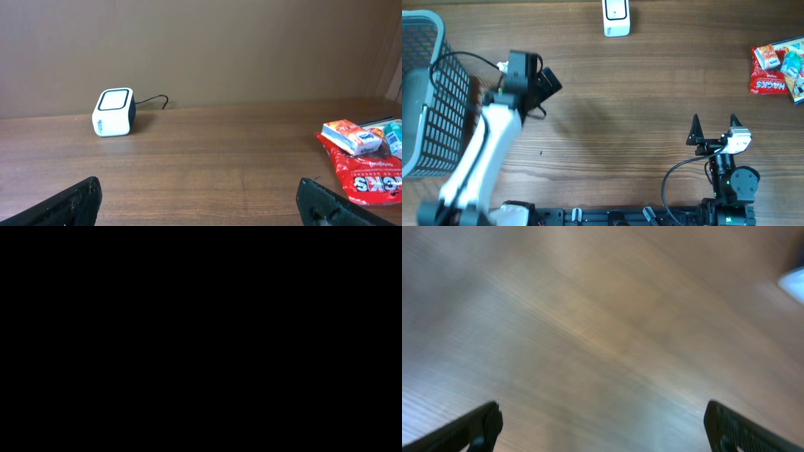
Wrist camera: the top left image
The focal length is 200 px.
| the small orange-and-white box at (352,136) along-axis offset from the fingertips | 22.8 cm |
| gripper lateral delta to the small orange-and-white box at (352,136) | 26.1 cm right |
